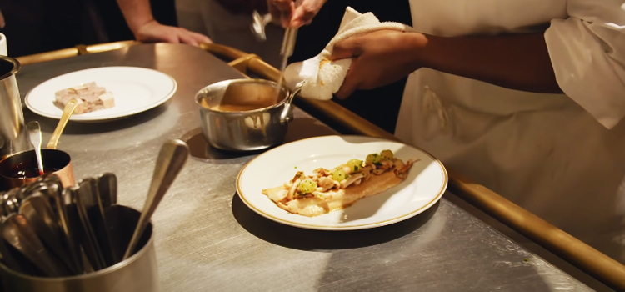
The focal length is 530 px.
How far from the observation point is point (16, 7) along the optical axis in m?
2.39

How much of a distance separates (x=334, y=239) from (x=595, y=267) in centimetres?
39

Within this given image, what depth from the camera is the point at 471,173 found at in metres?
1.36

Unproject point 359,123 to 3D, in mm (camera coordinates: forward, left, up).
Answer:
(1248, -111, 52)

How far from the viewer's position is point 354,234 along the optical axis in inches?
34.4

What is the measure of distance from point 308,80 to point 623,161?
0.69 m

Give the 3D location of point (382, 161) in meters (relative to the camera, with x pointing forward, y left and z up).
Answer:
(1.01, -0.13, -0.03)

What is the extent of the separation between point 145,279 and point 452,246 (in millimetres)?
478

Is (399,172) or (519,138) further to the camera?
(519,138)

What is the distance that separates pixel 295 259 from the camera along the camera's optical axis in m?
0.82

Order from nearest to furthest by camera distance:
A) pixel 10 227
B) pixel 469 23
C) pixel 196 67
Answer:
pixel 10 227 < pixel 469 23 < pixel 196 67

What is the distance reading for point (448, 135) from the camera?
1.38 meters

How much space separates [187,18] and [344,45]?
5.85 feet

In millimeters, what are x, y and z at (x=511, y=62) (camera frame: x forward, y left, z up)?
(1058, -399, 166)

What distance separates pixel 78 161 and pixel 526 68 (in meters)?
0.95

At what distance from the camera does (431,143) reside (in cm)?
143

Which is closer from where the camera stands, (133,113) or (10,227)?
(10,227)

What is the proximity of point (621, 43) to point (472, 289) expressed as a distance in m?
0.55

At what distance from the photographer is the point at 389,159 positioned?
3.35ft

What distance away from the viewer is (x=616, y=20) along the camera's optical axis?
3.12 feet

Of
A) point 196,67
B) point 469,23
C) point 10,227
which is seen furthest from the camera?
point 196,67

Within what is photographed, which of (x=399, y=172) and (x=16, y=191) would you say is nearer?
(x=16, y=191)

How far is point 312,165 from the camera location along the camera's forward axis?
108cm
